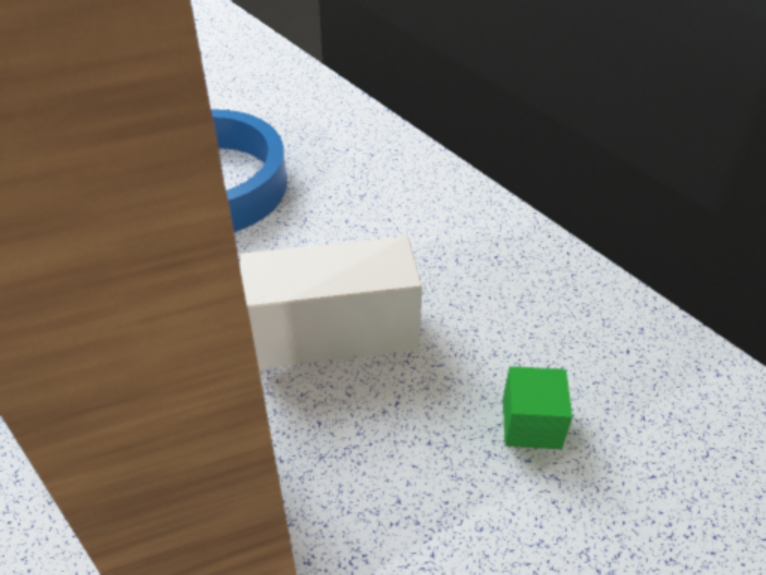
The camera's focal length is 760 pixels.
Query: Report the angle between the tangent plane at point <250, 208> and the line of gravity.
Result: 0°
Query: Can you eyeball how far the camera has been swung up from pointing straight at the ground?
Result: 44°
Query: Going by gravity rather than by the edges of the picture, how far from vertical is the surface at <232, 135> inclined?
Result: 0°
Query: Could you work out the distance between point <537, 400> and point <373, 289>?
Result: 3.4 in
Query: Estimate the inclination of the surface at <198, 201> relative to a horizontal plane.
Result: 90°
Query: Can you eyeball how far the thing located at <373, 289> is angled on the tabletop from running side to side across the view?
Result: 9°
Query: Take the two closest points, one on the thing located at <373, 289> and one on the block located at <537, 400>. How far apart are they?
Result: 1.9 in
